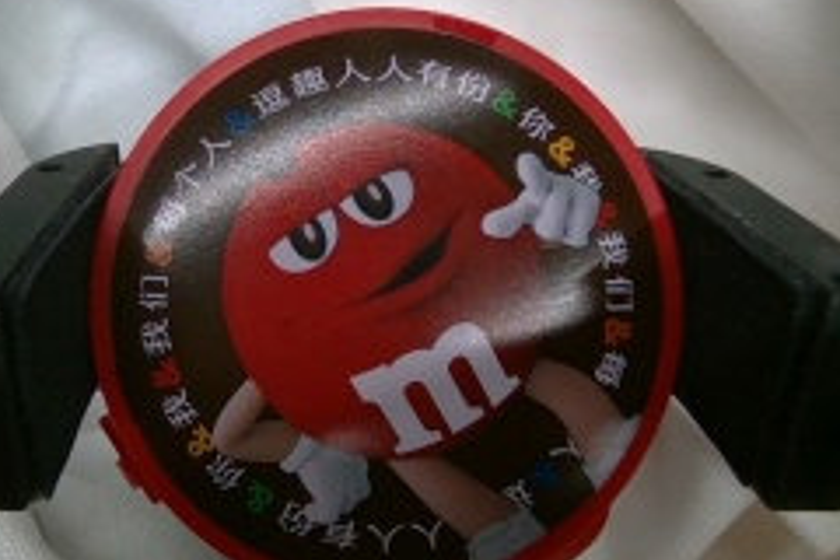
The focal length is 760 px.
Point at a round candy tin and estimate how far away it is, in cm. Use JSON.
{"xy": [390, 285], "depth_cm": 8.2}
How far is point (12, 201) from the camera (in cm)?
8.6
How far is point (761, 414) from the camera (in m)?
0.077
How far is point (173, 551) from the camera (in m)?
0.122
